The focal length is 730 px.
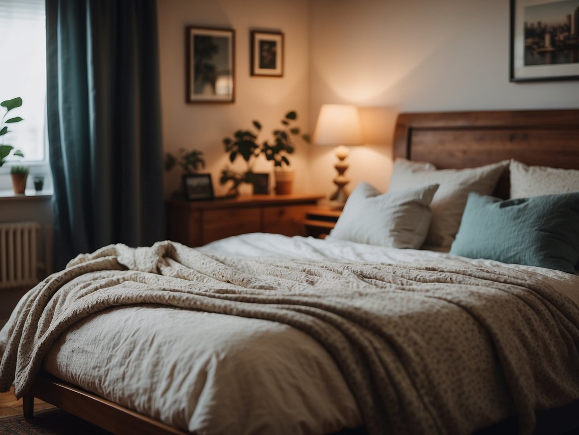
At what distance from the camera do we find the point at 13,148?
3976mm

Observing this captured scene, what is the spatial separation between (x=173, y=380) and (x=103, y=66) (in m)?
2.55

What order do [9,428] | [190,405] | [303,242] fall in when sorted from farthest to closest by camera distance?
1. [303,242]
2. [9,428]
3. [190,405]

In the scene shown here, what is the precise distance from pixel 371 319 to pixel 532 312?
64 centimetres

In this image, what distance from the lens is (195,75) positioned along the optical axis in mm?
4619

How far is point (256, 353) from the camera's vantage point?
1909 millimetres

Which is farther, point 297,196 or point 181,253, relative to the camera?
point 297,196

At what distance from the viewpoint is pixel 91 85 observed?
159 inches

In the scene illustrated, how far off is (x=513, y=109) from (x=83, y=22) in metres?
2.41

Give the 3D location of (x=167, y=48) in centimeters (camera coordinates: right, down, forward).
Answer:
(-75, -104, 450)

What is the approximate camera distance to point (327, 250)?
348 cm

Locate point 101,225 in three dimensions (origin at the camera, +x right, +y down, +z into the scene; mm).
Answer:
(-1049, 42, 4068)

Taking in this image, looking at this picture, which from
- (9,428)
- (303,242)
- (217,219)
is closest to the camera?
(9,428)

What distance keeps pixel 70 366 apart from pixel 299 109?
3.09m

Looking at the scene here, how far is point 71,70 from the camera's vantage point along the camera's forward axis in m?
4.01

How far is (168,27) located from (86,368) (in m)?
2.69

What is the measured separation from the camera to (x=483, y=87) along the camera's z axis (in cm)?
408

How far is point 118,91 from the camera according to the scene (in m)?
4.18

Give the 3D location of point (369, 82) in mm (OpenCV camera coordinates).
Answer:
(520, -875, 4742)

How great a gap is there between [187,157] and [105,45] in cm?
84

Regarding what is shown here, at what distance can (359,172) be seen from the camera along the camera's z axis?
4.88m

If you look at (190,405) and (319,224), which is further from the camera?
(319,224)

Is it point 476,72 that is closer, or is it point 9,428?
point 9,428
